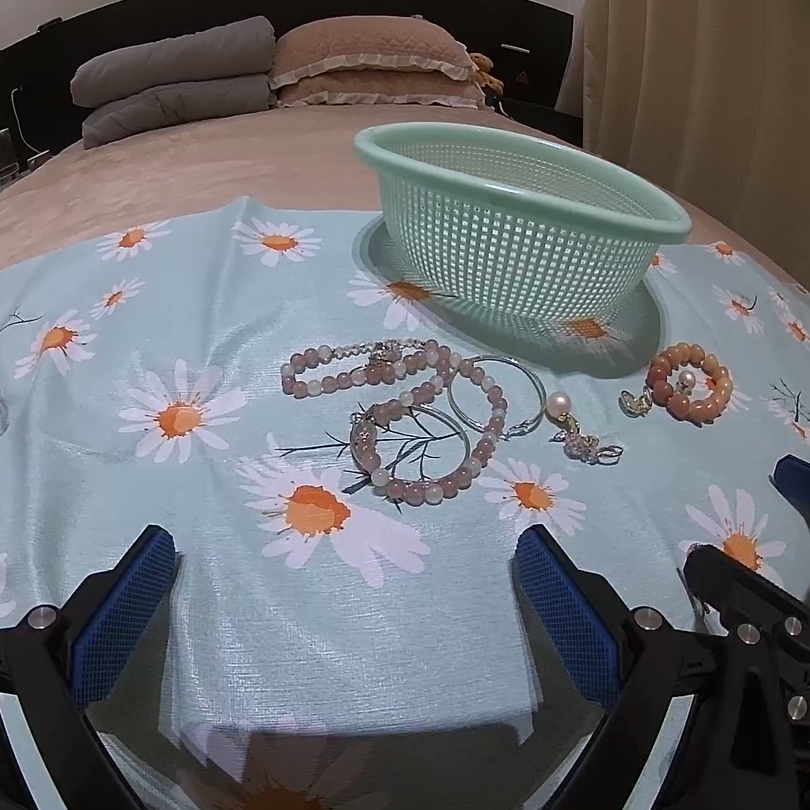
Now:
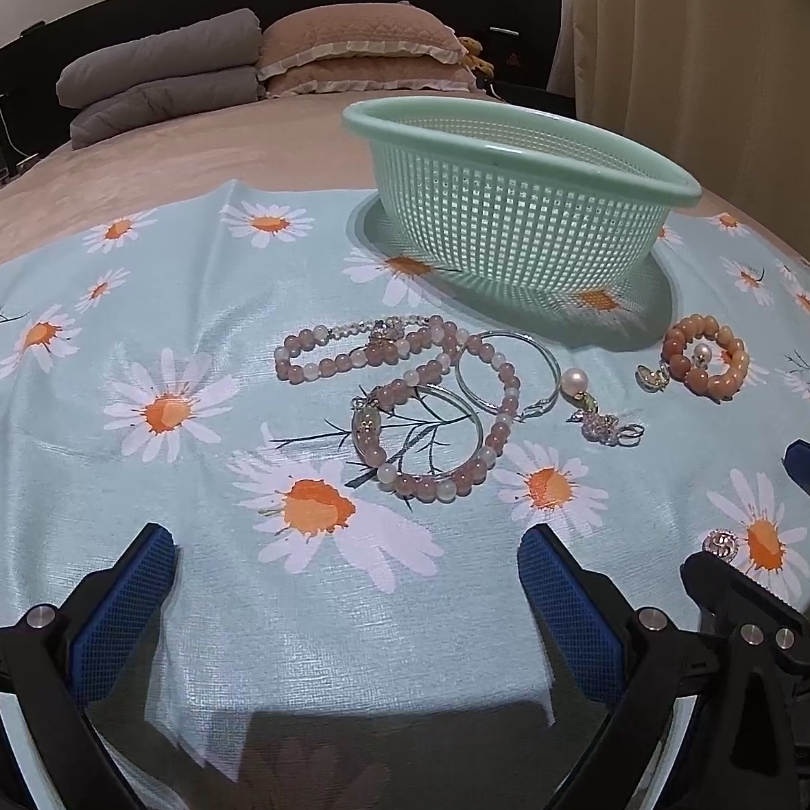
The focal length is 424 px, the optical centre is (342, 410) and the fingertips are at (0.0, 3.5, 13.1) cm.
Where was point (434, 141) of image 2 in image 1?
[437, 177]
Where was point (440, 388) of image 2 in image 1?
[432, 408]
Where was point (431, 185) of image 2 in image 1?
[433, 217]
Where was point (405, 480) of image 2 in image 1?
[396, 485]
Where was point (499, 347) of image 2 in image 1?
[489, 371]
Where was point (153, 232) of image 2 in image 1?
[166, 243]
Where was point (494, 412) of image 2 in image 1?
[481, 430]
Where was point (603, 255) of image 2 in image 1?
[592, 287]
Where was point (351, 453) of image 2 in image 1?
[349, 461]
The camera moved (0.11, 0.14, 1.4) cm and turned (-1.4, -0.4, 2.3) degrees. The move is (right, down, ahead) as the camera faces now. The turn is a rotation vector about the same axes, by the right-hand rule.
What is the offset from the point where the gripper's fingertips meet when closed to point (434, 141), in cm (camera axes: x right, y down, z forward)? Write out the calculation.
Match in image 1: (437, 177)
Lens distortion: too large to triangulate
Depth by eye ≈ 13.5 cm
Right of the camera ≈ 3.5 cm
Down from the camera ≈ -10.2 cm
From the fingertips = (right, down, depth) - fingertips = (3.5, -10.2, 13.5) - (0.0, 3.5, 13.1) = (3.5, -13.7, 0.4) cm
If I closed now, would that point be between the fingertips? no
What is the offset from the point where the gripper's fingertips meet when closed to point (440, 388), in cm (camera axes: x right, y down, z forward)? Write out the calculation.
Match in image 1: (432, 408)
Lens distortion: small
Without the rotation = (432, 408) rotated by (1.4, 0.4, -2.3) degrees = (435, 394)
Disparity in y = 394 - 388 = 6 px, too small to triangulate
Depth by eye ≈ 15.0 cm
Right of the camera = (x - centre x) * depth / focal length = (440 - 342) * 15.0 / 424 = 3.5 cm
Down from the camera = (y - centre y) * depth / focal length = (388 - 410) * 15.0 / 424 = -0.8 cm
From the fingertips = (right, down, depth) - fingertips = (3.5, -0.8, 15.0) - (0.0, 3.5, 13.1) = (3.5, -4.3, 1.9) cm
If I closed now, would that point be between the fingertips? no
